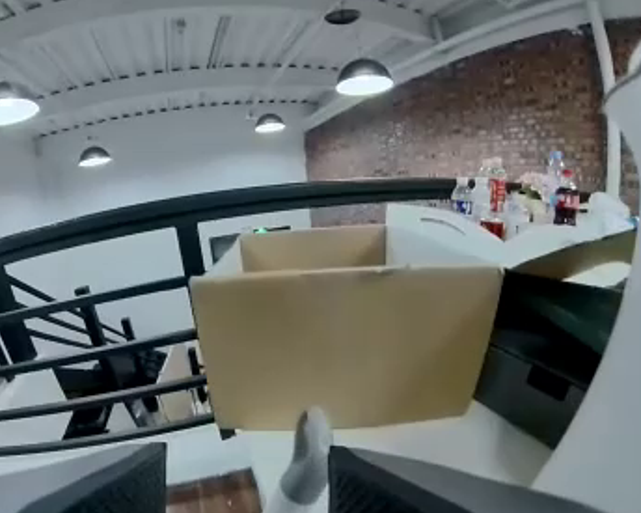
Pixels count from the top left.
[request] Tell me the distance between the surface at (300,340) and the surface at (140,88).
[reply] Somewhere around 4.54 m.
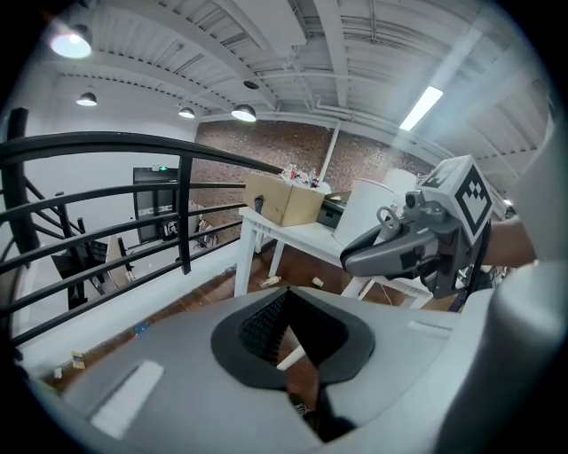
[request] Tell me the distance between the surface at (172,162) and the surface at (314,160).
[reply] Somewhere around 5.45 m.
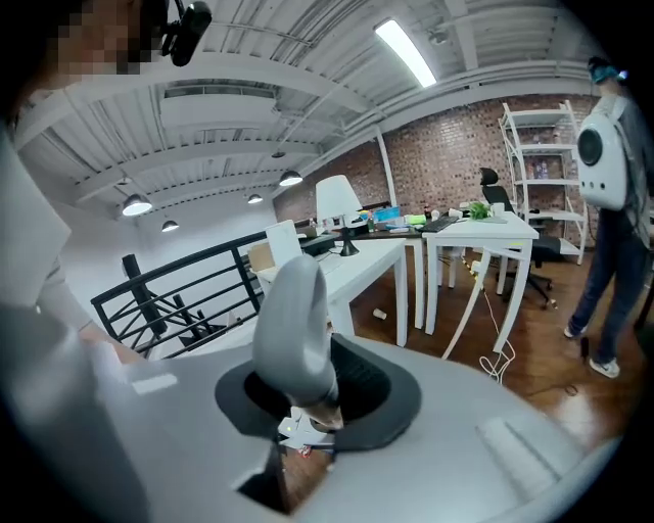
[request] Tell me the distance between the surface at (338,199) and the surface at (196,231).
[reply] Somewhere around 6.36 m.
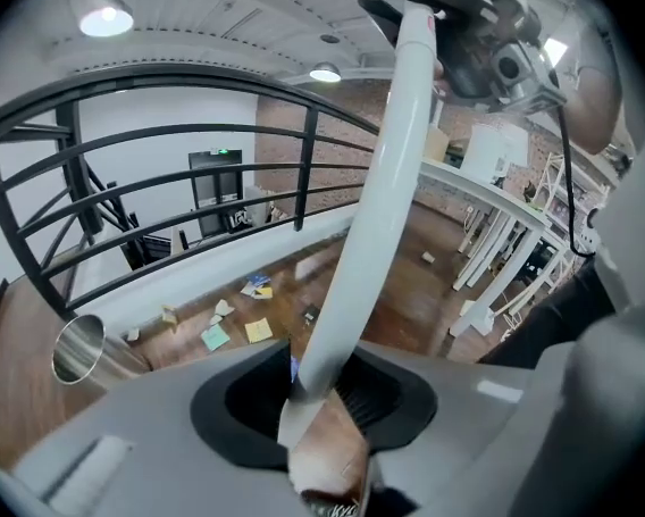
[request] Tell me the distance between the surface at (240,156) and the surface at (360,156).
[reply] Somewhere around 4.35 m.
